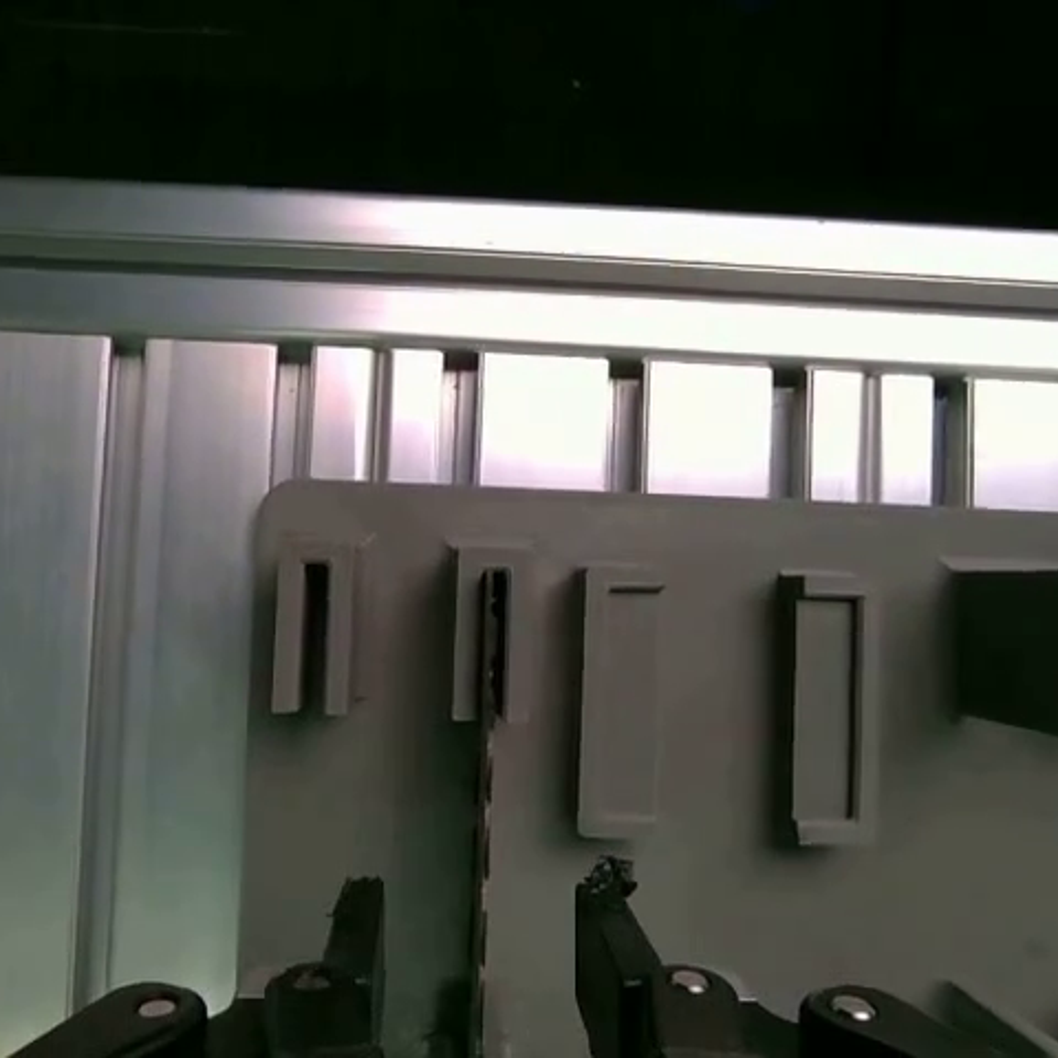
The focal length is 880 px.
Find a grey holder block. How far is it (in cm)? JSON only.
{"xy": [827, 627], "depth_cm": 19.1}
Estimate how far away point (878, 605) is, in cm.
20.0
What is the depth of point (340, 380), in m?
0.206
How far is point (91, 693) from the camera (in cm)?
20.1
